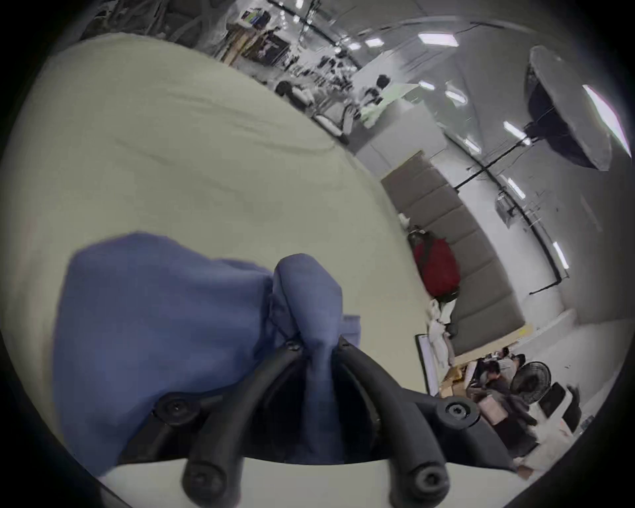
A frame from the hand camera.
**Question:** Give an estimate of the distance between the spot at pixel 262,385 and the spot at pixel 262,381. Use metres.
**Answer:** 0.002 metres

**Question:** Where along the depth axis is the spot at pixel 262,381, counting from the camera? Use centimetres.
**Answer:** 6.1 centimetres

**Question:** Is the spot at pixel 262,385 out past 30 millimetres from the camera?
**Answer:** yep

